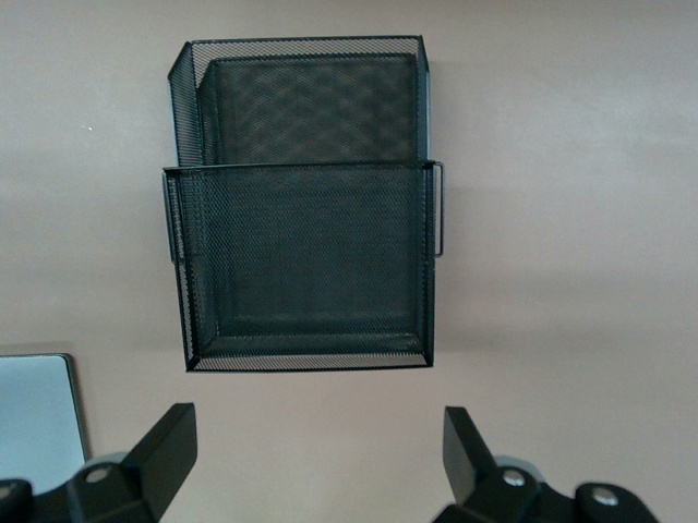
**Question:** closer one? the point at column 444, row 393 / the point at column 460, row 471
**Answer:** The point at column 460, row 471.

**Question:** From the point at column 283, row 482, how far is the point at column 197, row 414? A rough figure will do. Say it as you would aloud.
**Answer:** Sixteen centimetres.

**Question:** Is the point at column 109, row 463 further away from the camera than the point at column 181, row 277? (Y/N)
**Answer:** N.

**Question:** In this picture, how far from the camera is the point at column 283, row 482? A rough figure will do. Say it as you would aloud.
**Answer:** Sixty-one centimetres.

